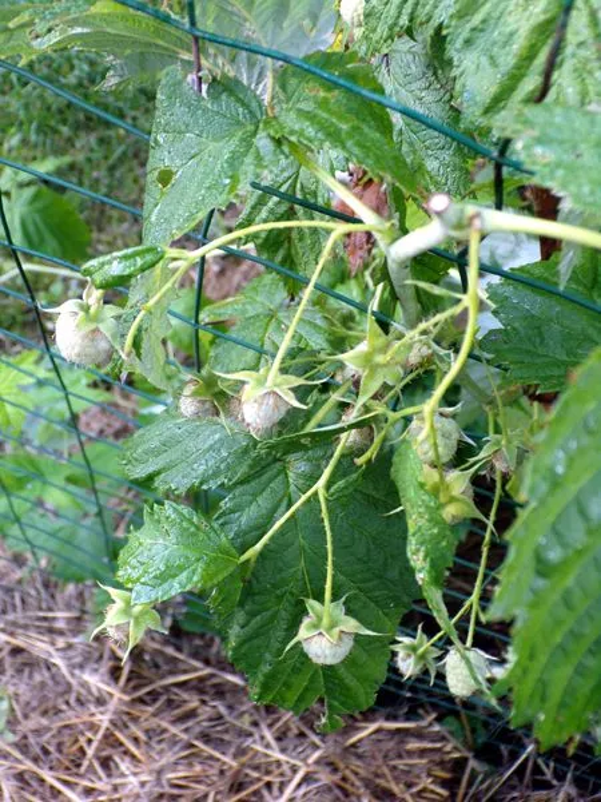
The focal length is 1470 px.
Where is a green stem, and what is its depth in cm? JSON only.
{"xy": [209, 250], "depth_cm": 33.3}
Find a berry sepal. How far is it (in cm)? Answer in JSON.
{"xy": [327, 632], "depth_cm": 37.3}
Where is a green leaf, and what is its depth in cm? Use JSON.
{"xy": [290, 555], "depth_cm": 41.7}
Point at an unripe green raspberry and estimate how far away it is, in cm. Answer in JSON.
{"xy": [82, 341], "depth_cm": 34.8}
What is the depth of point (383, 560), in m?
0.418
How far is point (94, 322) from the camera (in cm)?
34.8
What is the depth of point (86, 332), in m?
0.347
